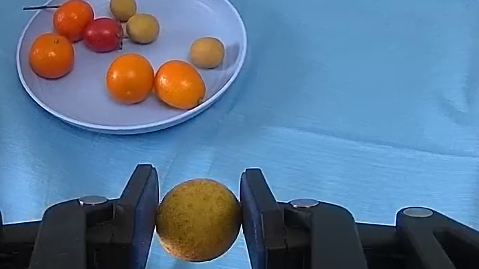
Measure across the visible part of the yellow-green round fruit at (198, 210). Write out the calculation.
Actual size ≈ 2.2 cm
Edge pixels: (198, 178), (198, 262)
Size in the image = 262 - 178 = 84 px
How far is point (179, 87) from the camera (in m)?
0.390
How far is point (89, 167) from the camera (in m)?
0.364
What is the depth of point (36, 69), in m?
0.416
